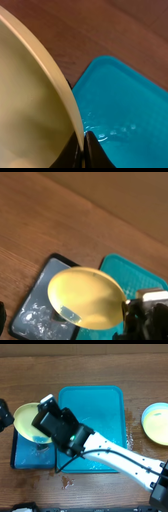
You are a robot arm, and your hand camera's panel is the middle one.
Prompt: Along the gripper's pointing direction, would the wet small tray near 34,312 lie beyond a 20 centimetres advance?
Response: yes

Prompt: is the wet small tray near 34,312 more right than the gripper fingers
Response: no

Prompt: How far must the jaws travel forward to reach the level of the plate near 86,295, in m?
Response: Still 0.212 metres.

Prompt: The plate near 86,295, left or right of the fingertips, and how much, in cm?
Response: Should be 1.6 centimetres to the right.

